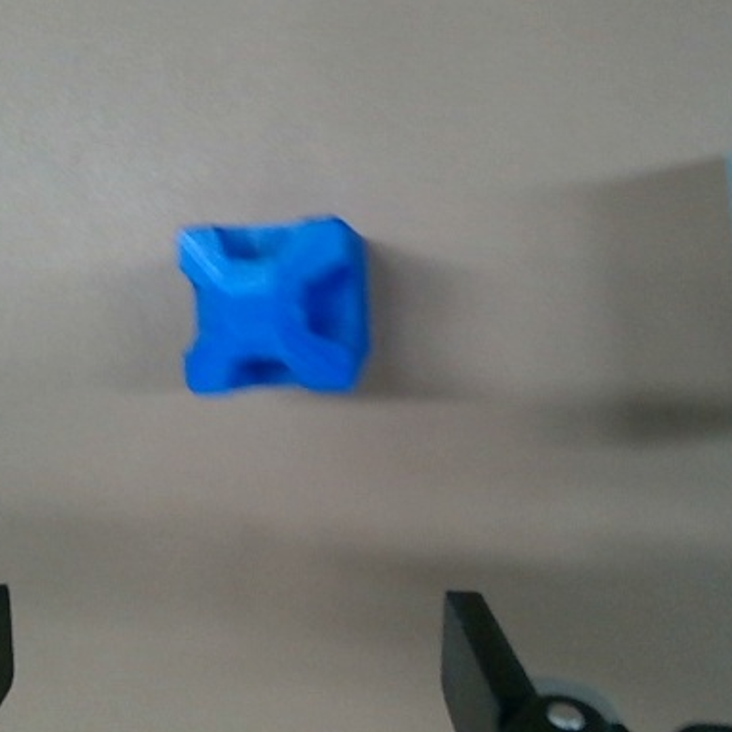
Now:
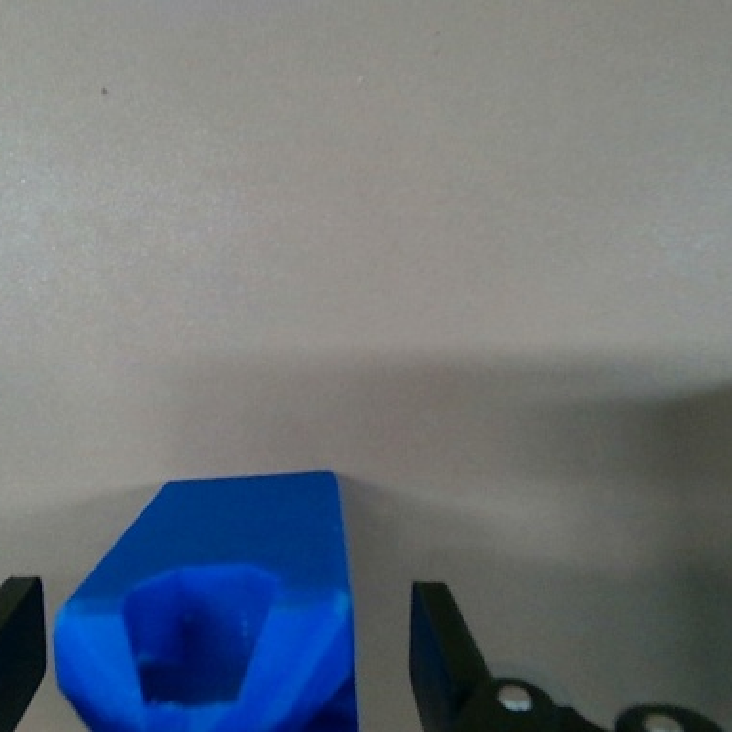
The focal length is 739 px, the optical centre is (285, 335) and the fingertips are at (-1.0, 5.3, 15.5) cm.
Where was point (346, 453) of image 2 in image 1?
[352, 201]
